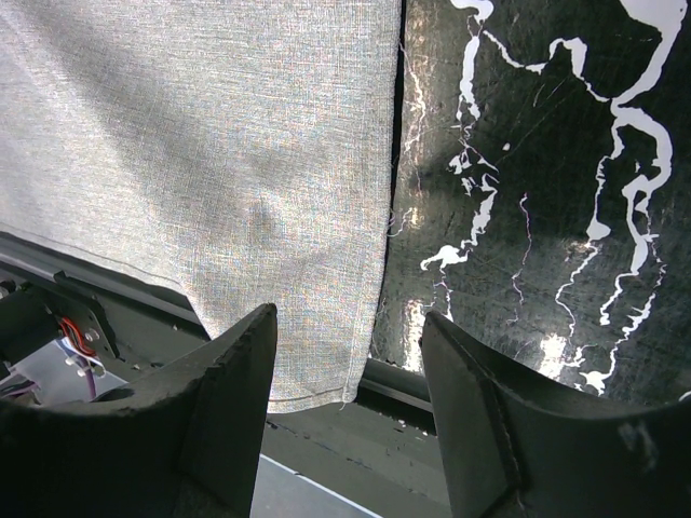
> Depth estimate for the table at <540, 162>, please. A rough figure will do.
About 15 cm.
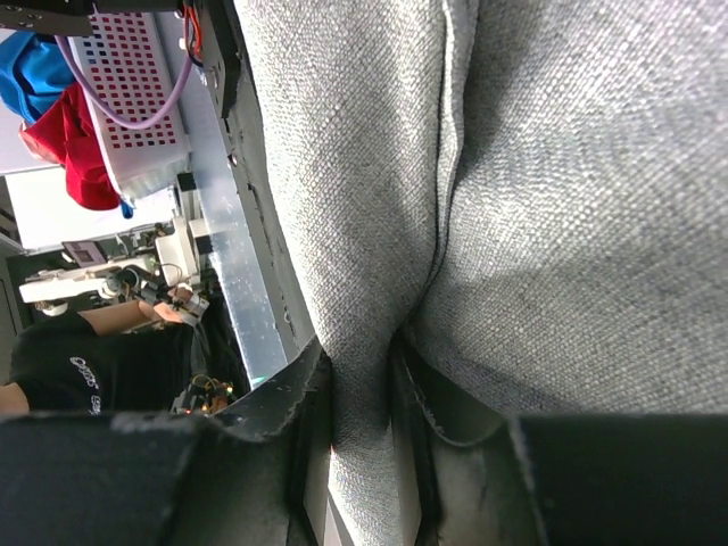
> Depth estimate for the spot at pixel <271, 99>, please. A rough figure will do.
About 10 cm.
